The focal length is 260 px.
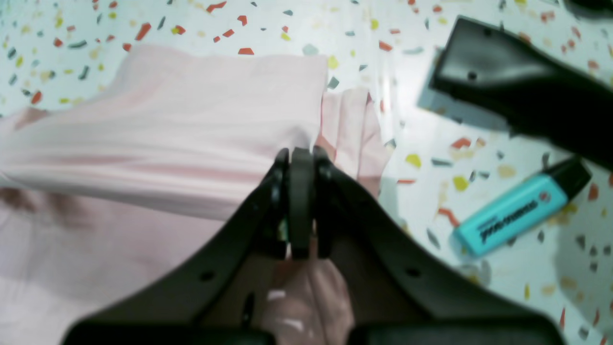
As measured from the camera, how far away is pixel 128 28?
0.839 ft

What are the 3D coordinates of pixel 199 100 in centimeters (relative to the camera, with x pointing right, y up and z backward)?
(-8.7, 5.9, -21.3)

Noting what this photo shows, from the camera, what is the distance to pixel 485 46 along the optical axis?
22.9cm

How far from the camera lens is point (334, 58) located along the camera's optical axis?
0.805ft

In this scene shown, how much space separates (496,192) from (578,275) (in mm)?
83

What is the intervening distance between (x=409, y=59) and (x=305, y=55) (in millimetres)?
97

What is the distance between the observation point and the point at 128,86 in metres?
0.23

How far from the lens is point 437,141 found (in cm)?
22.3

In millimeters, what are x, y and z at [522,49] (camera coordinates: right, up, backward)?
(188, 108, -227)

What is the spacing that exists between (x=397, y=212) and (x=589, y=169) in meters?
0.17

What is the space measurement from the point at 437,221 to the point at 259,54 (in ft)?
0.70

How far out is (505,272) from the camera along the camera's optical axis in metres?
0.19

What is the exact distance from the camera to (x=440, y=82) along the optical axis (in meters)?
0.23

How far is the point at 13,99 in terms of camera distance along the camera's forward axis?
0.24 meters

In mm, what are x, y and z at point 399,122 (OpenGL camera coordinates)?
(80, 43, -228)

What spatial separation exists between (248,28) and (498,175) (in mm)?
260

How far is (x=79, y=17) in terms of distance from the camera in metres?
0.26

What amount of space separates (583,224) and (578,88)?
11.2 cm
